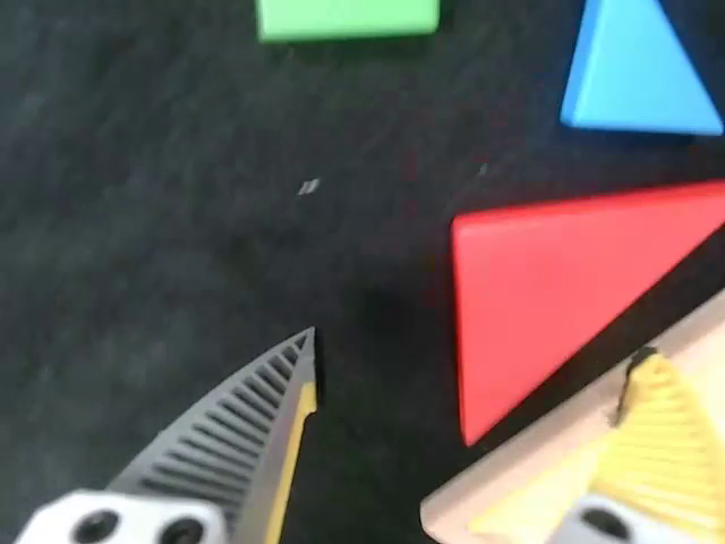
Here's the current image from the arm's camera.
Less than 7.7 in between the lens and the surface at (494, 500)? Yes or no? yes
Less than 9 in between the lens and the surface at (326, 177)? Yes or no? yes
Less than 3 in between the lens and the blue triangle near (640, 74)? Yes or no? no
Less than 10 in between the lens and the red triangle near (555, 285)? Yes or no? yes
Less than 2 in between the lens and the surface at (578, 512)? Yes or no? no
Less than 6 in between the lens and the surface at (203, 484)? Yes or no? yes
